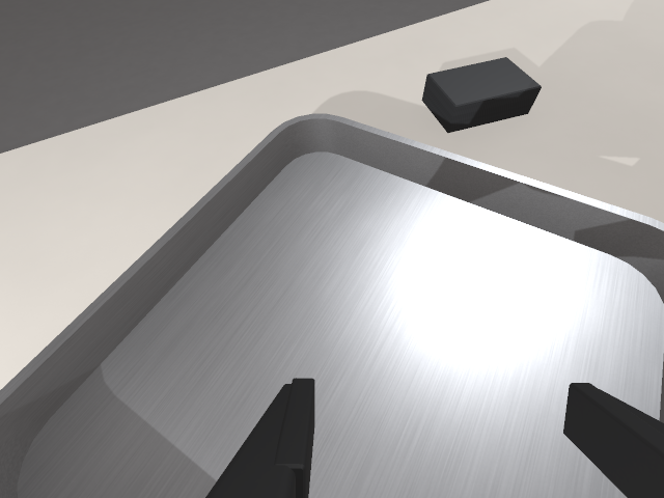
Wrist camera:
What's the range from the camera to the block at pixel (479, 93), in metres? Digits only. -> 0.218
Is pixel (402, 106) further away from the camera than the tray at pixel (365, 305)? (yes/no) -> Yes.
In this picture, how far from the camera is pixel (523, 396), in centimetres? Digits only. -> 13.4
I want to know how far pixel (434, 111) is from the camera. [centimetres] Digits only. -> 23.9
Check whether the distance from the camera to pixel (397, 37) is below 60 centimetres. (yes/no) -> Yes.
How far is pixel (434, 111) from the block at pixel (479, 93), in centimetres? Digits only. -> 3.2
